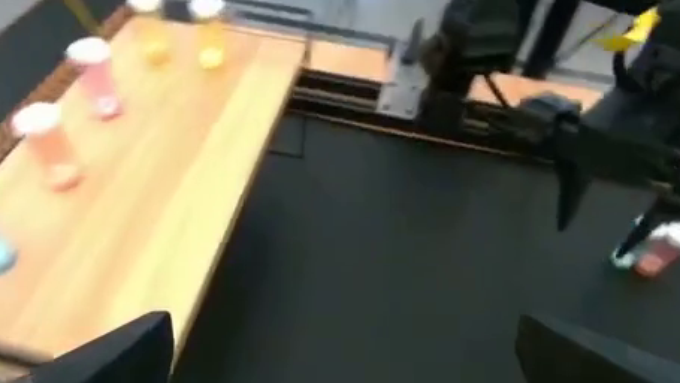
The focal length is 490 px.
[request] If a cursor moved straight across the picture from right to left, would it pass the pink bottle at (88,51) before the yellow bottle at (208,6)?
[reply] No.
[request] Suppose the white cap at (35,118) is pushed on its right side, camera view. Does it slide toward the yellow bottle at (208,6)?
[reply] No.
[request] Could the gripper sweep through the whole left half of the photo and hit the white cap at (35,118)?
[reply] Yes.
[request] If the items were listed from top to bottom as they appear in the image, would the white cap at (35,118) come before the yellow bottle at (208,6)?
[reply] No.
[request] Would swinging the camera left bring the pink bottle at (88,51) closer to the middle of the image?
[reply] Yes.
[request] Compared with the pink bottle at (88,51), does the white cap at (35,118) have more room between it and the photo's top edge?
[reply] Yes.
